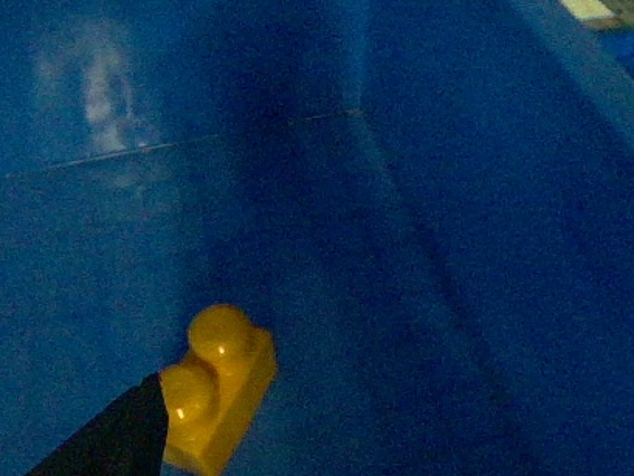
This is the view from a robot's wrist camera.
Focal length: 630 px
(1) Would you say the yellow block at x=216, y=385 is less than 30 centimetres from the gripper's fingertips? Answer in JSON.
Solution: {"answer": true}
